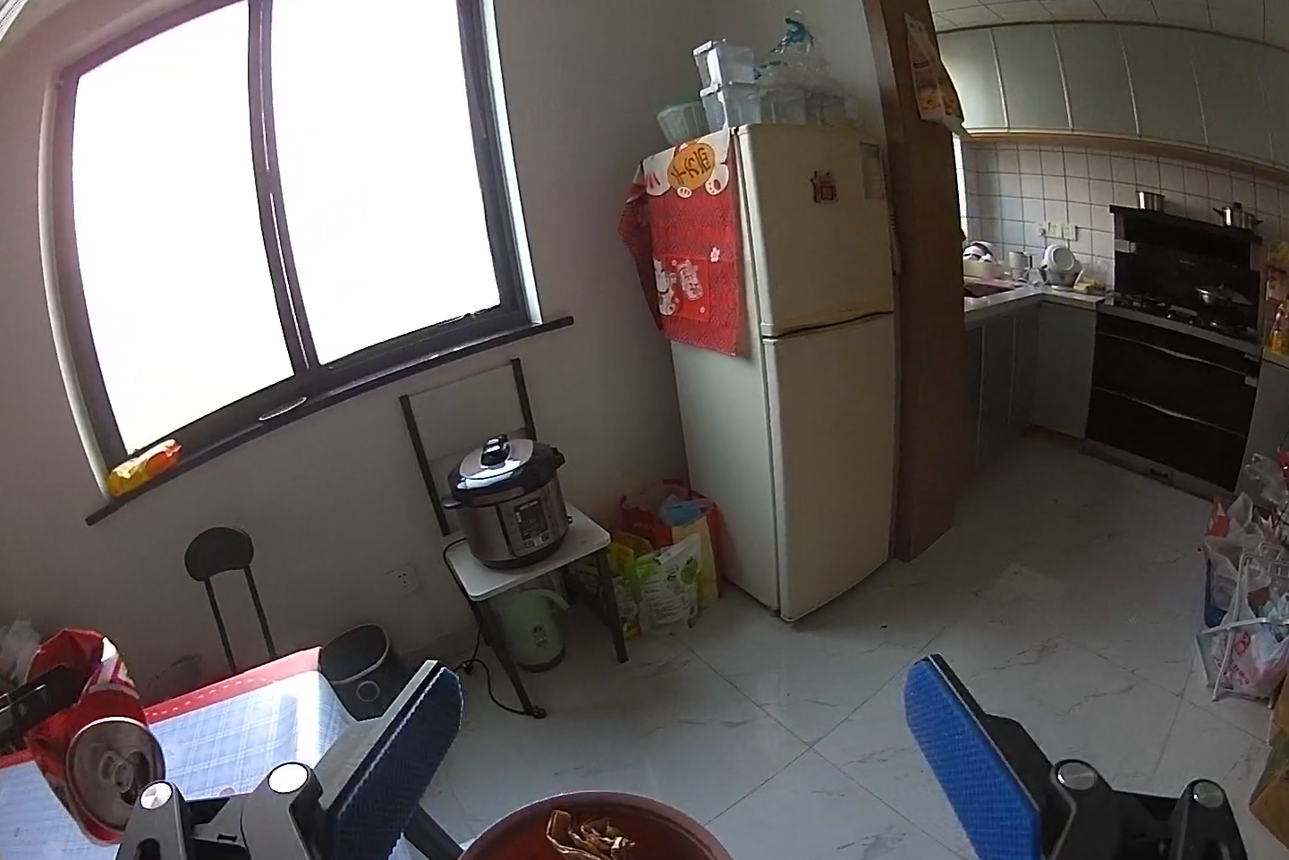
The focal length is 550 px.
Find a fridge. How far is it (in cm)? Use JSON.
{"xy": [789, 428], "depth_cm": 132.1}
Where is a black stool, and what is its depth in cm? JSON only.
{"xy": [223, 549], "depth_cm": 98.7}
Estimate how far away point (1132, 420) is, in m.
1.979
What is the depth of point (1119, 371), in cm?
195.6
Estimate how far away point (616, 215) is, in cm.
150.1
